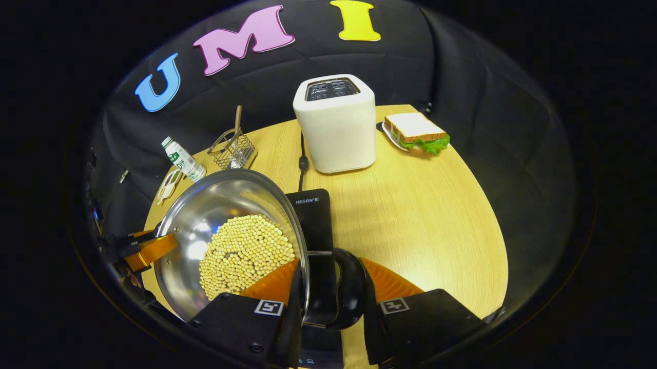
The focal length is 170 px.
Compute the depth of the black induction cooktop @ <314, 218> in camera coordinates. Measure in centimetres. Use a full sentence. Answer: Looking through the camera, the black induction cooktop @ <314, 218> is about 22.7 cm away.
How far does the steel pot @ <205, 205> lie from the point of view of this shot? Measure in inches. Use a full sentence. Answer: Measured from the camera, the steel pot @ <205, 205> is 7.7 in away.
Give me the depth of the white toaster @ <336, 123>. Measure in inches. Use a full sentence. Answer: The white toaster @ <336, 123> sits 8.8 in from the camera.
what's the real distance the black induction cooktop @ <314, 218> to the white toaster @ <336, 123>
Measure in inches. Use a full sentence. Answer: Measured point to point, the black induction cooktop @ <314, 218> and the white toaster @ <336, 123> are 6.2 in apart.
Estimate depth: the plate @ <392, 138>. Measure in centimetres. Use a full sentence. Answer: The camera sees the plate @ <392, 138> at a depth of 34.7 cm.
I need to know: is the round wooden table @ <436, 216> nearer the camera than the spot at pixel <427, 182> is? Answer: Yes.
